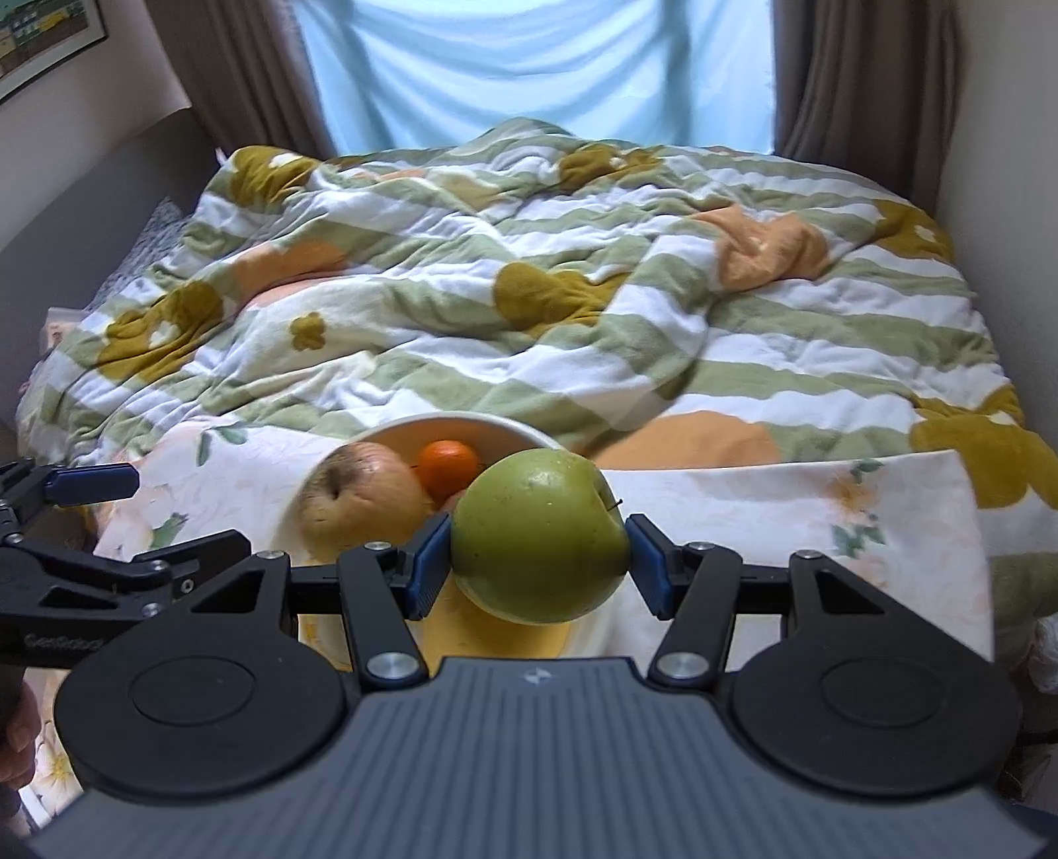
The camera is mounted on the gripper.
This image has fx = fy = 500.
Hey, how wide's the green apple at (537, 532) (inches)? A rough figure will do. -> I'd say 2 in.
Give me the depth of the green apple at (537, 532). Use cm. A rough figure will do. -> It's 11 cm away.
